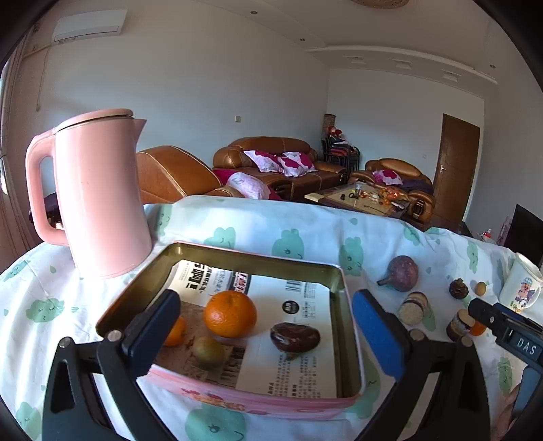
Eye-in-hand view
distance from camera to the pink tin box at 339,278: 20.9 cm
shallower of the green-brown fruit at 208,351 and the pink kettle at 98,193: the green-brown fruit
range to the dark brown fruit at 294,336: 14.9 cm
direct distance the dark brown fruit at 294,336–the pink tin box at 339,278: 8.9 cm
